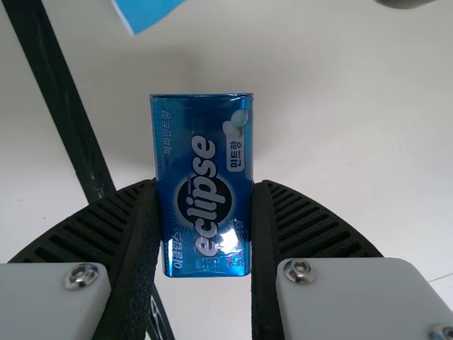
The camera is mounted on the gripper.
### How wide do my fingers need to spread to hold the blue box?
3.7 centimetres.

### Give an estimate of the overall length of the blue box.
7.2 centimetres.

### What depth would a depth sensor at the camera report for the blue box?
10.2 centimetres.

